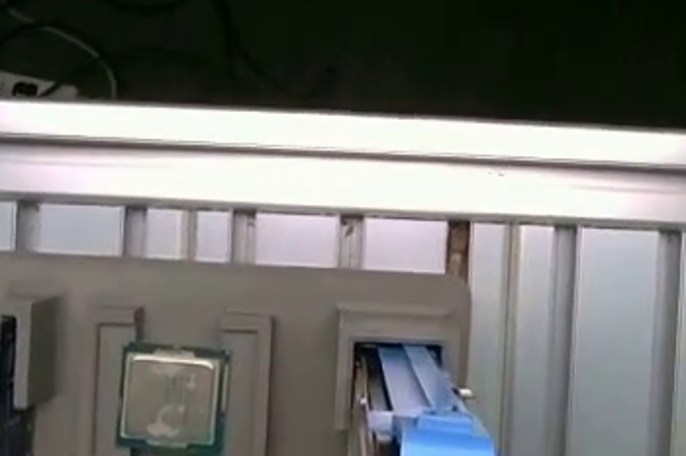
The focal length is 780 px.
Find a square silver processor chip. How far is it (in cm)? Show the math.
Location: (171, 382)
Edges: (168, 450), (176, 346)
Span in the image = sqrt((176 - 168)**2 + (450 - 346)**2) = 104 px
Real span ~ 3.6 cm
Distance from the camera = focal length * real span / span in the image = 780 * 3.6 / 104 = 27.0 cm
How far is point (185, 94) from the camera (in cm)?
110.7
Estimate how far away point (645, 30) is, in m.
1.127
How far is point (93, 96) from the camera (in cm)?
110.4
